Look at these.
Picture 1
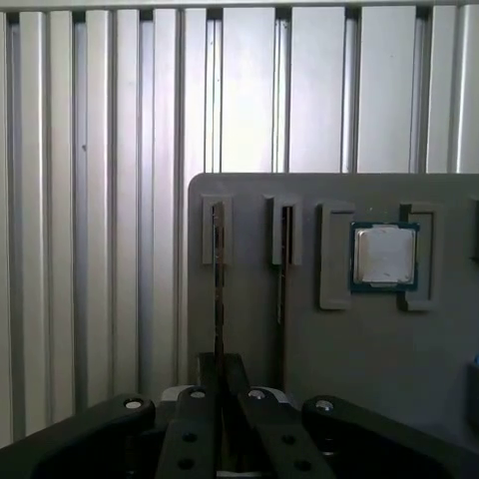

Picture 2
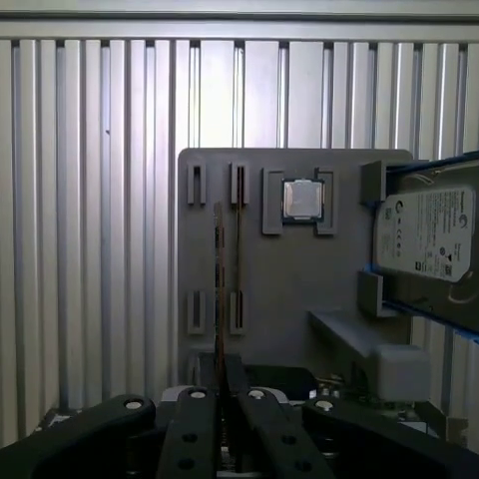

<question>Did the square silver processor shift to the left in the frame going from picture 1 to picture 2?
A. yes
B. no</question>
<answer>A</answer>
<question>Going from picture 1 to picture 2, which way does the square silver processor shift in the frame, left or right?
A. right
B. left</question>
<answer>B</answer>
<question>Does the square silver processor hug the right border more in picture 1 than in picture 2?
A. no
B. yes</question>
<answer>B</answer>
